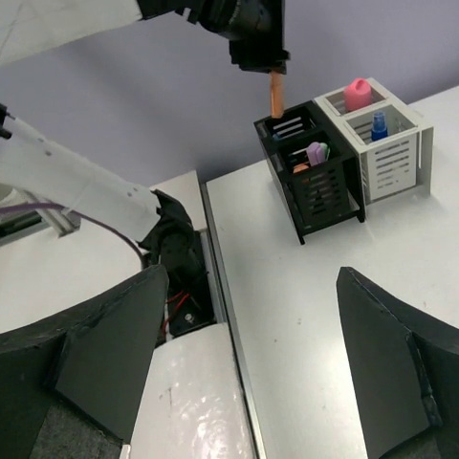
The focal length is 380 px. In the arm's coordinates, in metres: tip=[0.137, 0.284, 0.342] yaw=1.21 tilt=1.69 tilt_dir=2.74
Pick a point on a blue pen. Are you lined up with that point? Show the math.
Blue pen: pixel (381, 129)
Spot straight below the gripper: below the image
Gap right in the image: about 0.121 m
Gap up in the image: about 0.377 m
Image right, in the arm's axes = (cos(yaw), sin(yaw)) = (cos(1.21), sin(1.21)) = (0.353, 0.936)
Image up, in the arm's axes = (-sin(yaw), cos(yaw)) = (-0.936, 0.353)
Move = gap right * image right + gap up * image up = 0.121 * (0.353, 0.936) + 0.377 * (-0.936, 0.353) = (-0.310, 0.246) m
Goal = tip + move = (0.137, 0.284) + (-0.310, 0.246) = (-0.173, 0.530) m
Distance to move = sqrt((-0.310)^2 + 0.246^2) = 0.396 m
Lined up (within 0.02 m)? 0.396 >= 0.02, so no
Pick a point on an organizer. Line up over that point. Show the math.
Organizer: pixel (363, 172)
Spot straight below the gripper: below the image
Gap right in the image: about 0.087 m
Gap up in the image: about 0.353 m
Image right, in the arm's axes = (cos(yaw), sin(yaw)) = (cos(1.21), sin(1.21)) = (0.353, 0.936)
Image up, in the arm's axes = (-sin(yaw), cos(yaw)) = (-0.936, 0.353)
Move = gap right * image right + gap up * image up = 0.087 * (0.353, 0.936) + 0.353 * (-0.936, 0.353) = (-0.300, 0.206) m
Goal = tip + move = (0.137, 0.284) + (-0.300, 0.206) = (-0.163, 0.490) m
Distance to move = sqrt((-0.300)^2 + 0.206^2) = 0.364 m
Lined up before moving (within 0.02 m)? 0.364 >= 0.02, so no
